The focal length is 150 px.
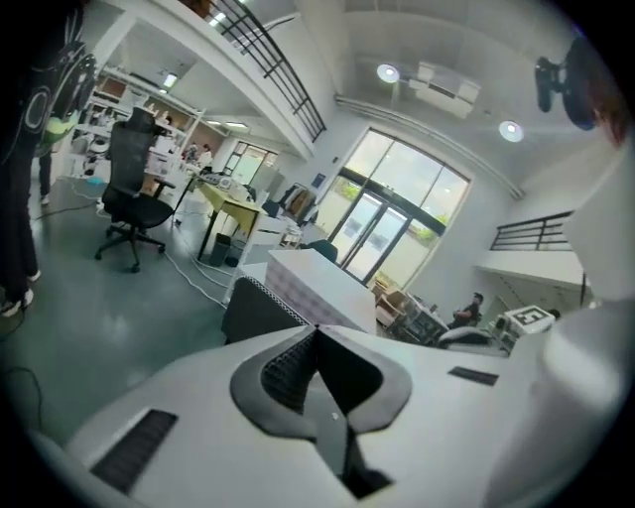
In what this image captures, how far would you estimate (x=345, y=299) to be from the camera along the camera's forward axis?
0.81 meters

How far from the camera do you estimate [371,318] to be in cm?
76.1

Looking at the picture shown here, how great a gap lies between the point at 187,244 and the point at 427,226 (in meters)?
4.77

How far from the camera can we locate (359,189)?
391.1 cm

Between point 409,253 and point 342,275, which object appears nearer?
point 342,275

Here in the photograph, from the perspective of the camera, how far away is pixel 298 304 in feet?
2.38

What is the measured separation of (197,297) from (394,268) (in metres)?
4.00

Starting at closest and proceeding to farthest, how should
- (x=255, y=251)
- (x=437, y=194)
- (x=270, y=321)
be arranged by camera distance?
(x=270, y=321) < (x=255, y=251) < (x=437, y=194)

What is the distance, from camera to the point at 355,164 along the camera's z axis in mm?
3911

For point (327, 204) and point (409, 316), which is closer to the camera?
point (409, 316)

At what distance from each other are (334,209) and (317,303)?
12.506 ft

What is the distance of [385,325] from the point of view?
8.812 ft

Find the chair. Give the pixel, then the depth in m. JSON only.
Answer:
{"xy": [260, 310], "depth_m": 0.393}

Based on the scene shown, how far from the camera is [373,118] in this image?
3.44m

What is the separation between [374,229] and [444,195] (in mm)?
2150

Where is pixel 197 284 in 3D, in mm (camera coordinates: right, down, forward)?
(-1087, 276, 1141)

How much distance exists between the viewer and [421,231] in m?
3.40

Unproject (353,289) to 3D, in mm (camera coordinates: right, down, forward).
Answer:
(258, 252, 1037)
